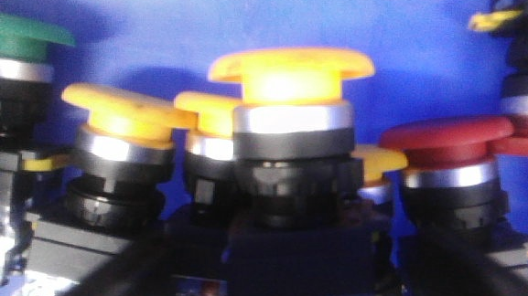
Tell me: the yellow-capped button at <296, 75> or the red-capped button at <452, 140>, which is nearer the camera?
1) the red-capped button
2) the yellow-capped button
2
